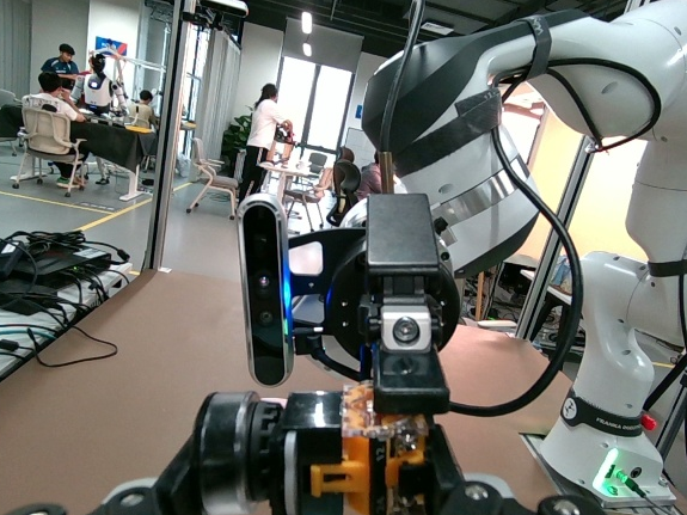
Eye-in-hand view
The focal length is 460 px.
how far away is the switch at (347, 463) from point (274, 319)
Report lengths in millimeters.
That's roughly 116 millimeters.
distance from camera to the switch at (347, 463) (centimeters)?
12.5 centimeters.
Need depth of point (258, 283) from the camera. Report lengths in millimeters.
Roughly 229 millimeters.
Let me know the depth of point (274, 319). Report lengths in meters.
Maybe 0.232 meters.
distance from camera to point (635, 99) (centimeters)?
Close to 44.8 centimeters.
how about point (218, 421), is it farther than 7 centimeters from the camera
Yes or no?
yes
